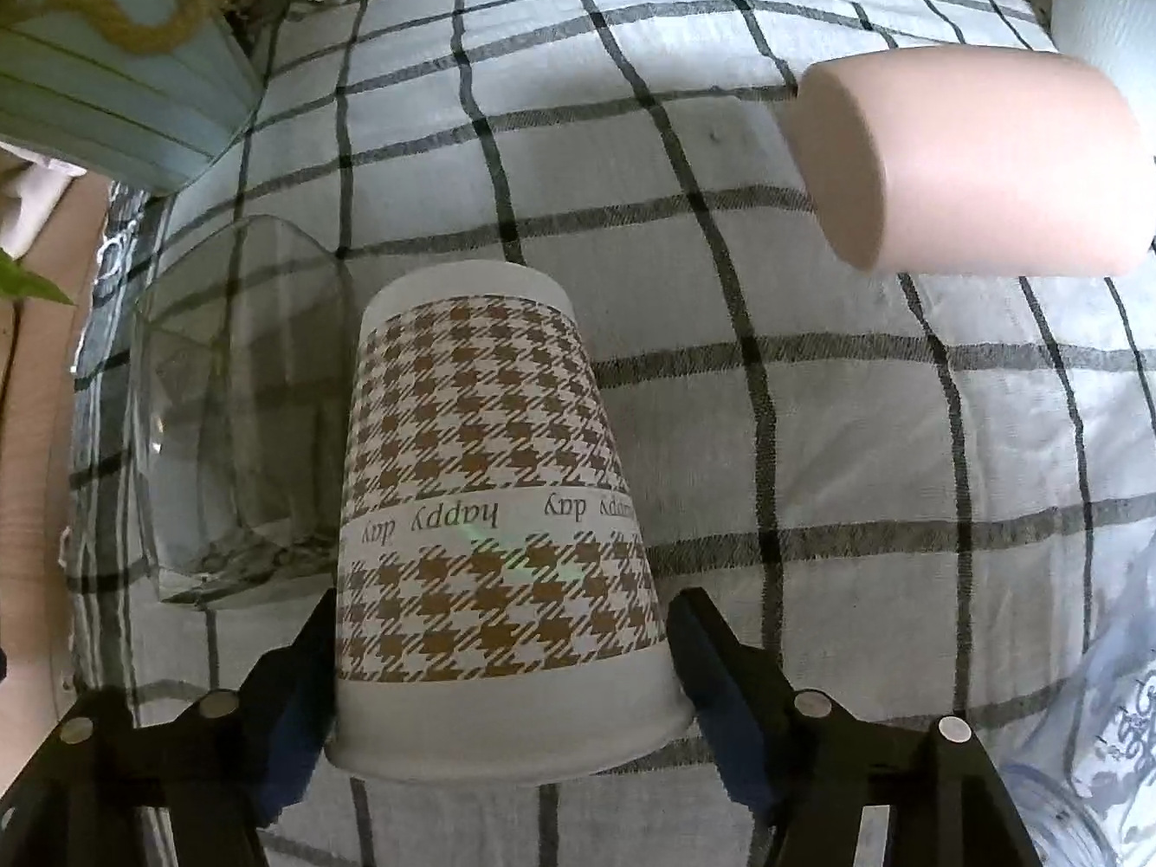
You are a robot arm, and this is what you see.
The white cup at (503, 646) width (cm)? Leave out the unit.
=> 5.2
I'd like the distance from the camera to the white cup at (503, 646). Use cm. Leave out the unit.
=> 7.2
